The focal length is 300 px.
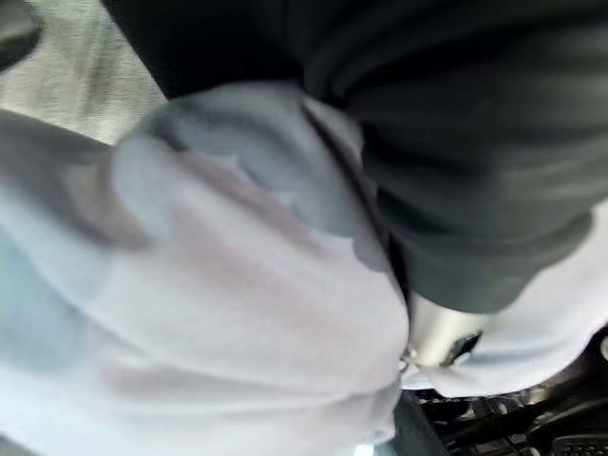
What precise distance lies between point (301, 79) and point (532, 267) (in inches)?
3.01

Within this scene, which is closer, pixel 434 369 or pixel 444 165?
pixel 444 165

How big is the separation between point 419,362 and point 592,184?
0.244ft

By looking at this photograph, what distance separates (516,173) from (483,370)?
0.241ft

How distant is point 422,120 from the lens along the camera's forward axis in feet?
0.22

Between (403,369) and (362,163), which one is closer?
(362,163)

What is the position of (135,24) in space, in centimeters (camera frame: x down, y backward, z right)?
(-5.5, -7.3, -4.3)

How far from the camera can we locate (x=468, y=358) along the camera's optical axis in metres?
0.10

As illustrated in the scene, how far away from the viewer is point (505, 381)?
0.330 feet

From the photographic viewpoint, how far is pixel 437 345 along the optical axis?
0.10 m

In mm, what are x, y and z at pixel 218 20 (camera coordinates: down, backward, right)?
(-46, -61, -19)

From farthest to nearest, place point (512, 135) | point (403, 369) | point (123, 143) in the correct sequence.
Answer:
point (403, 369) > point (123, 143) > point (512, 135)

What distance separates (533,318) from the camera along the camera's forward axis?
0.309ft

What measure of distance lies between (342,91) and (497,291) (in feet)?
0.23

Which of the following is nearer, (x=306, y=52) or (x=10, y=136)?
(x=306, y=52)

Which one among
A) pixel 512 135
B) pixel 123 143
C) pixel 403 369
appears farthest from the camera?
pixel 403 369

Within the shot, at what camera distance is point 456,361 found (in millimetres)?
105

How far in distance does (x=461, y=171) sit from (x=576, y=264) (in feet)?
0.17

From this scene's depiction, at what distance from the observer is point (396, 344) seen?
9.9 cm

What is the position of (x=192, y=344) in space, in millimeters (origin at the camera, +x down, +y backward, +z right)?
(28, -84, -34)

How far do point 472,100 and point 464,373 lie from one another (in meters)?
0.09

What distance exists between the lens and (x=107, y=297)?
87mm

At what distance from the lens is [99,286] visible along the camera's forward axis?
8.8cm
